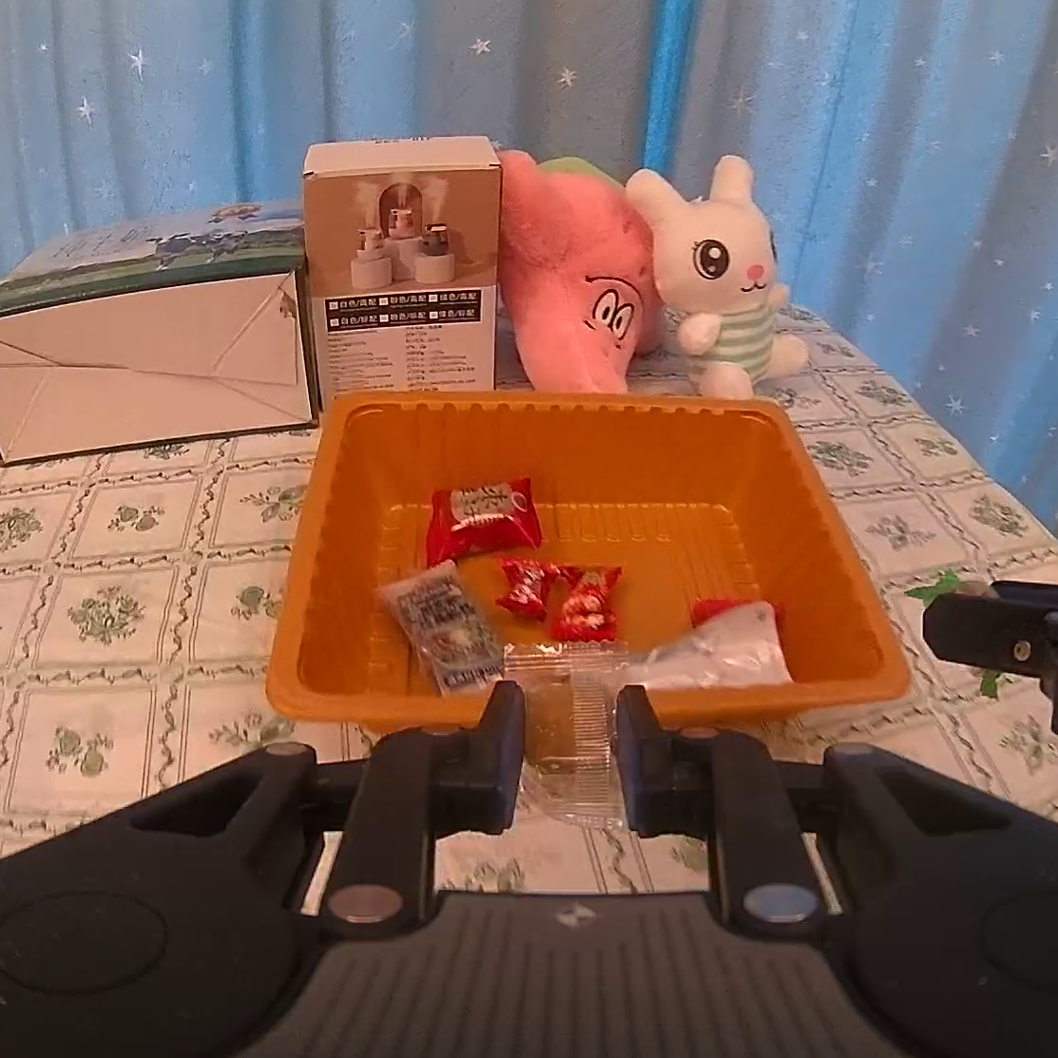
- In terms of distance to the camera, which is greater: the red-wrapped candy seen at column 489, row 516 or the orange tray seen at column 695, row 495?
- The orange tray
